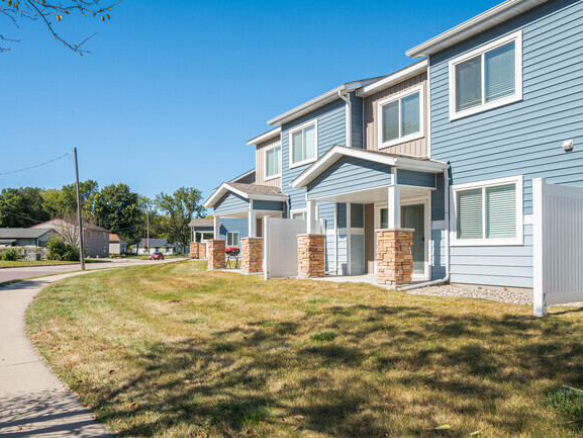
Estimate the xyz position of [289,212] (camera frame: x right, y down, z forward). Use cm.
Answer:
(-7, -24, 1676)

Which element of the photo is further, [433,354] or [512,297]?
[512,297]

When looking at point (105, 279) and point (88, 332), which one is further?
point (105, 279)

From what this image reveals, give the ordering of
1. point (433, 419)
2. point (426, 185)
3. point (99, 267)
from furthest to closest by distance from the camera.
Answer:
point (99, 267)
point (426, 185)
point (433, 419)

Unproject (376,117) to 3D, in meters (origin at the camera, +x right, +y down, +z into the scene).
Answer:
(2.62, -3.11, 13.19)

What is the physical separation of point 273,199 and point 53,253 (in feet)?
108

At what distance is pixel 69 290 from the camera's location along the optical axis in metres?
13.0

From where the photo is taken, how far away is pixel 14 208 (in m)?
71.8

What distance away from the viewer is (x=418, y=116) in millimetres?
11643

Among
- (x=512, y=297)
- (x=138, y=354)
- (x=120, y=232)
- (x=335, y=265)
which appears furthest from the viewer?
(x=120, y=232)

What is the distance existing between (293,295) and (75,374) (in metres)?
5.04

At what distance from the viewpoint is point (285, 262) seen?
1389 centimetres

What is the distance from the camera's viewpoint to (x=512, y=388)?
3593 mm

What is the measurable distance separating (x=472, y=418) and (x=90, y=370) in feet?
12.7

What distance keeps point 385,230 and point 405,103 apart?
13.8 feet

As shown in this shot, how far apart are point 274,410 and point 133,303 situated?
6.77 m

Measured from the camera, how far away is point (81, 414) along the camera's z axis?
361 cm

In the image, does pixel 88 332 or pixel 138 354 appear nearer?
pixel 138 354

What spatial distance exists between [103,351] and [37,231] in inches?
2419

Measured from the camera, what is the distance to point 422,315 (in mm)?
6309

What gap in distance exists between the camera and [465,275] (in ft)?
32.7

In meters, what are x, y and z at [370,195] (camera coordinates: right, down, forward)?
(2.26, -0.67, 12.26)

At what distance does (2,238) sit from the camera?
2275 inches
